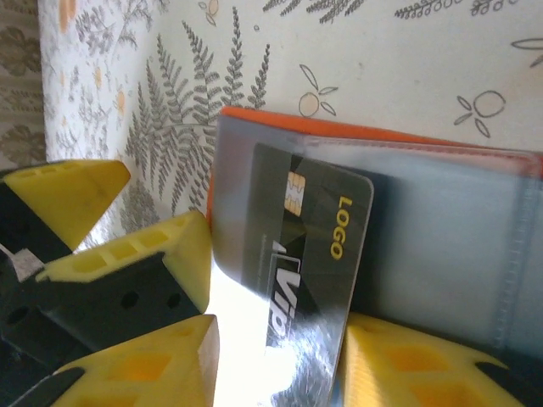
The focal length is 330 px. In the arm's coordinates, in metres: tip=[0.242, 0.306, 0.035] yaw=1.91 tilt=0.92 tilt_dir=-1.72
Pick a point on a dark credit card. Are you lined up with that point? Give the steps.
Dark credit card: pixel (314, 229)
Spot straight below the gripper: (296, 322)
Offset right in the picture: about 0.007 m
Offset up in the picture: about 0.028 m
Picture right, in the arm's axes = (cos(yaw), sin(yaw)) = (cos(1.91), sin(1.91)) = (-0.333, 0.943)
Picture up, in the arm's axes = (-sin(yaw), cos(yaw)) = (-0.943, -0.333)
Move = offset right * picture right + offset up * picture up = 0.007 * (-0.333, 0.943) + 0.028 * (-0.943, -0.333) = (-0.029, -0.003) m
Goal = tip + move = (0.242, 0.306) + (-0.029, -0.003) = (0.213, 0.303) m
Length of the move = sqrt((-0.029)^2 + (-0.003)^2) = 0.029 m
Lined up (within 0.02 m)? 0.029 >= 0.02, so no
